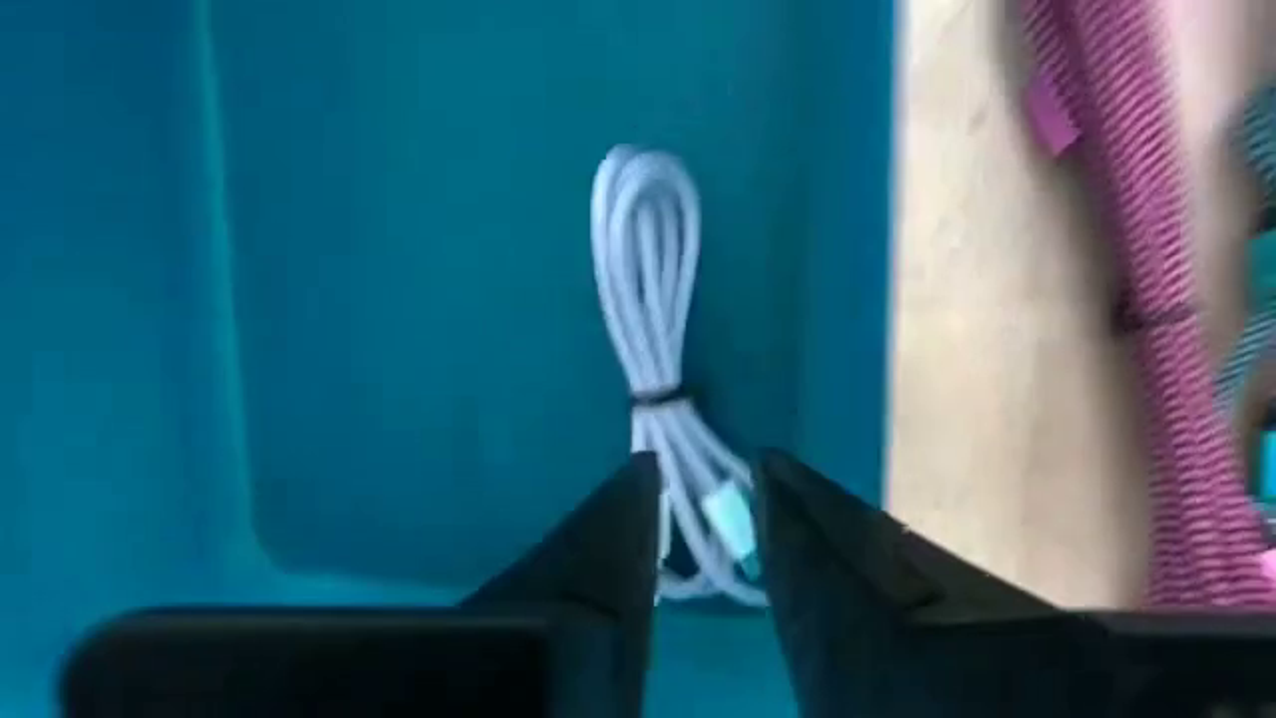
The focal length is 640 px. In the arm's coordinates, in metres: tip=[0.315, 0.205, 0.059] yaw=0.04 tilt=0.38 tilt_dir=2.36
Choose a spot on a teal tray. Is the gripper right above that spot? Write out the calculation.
Teal tray: at (308, 358)
Going straight down, the gripper lands at: (738, 421)
Error right in the picture ≈ -0.124 m
Error up in the picture ≈ 0.013 m
Picture right, in the arm's axes = (cos(yaw), sin(yaw)) = (cos(0.04), sin(0.04)) = (0.999, 0.040)
Picture up, in the arm's axes = (-sin(yaw), cos(yaw)) = (-0.040, 0.999)
Move = error right · picture right + error up · picture up = -0.124 · (0.999, 0.040) + 0.013 · (-0.040, 0.999) = (-0.124, 0.008) m
New position = tip + move = (0.315, 0.205) + (-0.124, 0.008) = (0.191, 0.213) m
Distance to move = √((-0.124)² + 0.008²) = 0.124 m
Lined up (within 0.02 m)? 0.124 ≥ 0.02, so no
